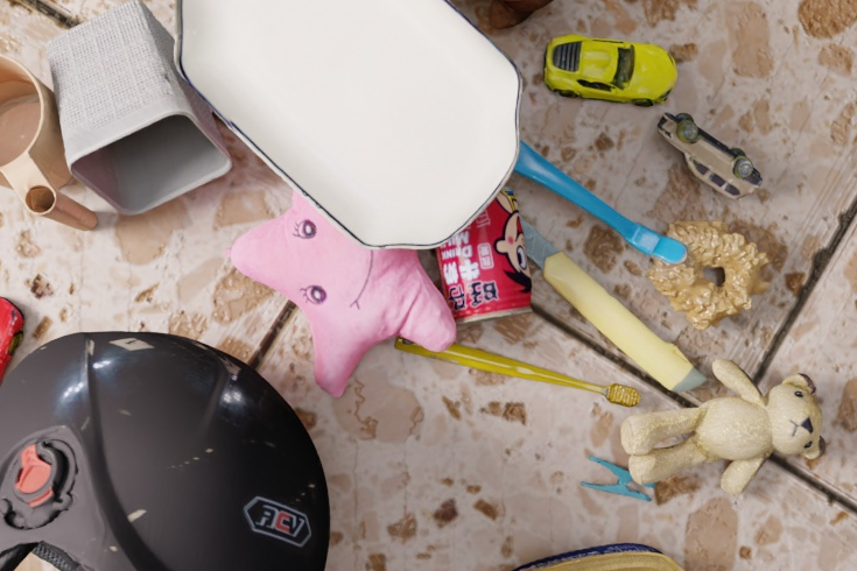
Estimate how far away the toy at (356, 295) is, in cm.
77.7
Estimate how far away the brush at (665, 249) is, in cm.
80.3
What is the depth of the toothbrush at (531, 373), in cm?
80.6
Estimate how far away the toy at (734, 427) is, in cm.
78.5
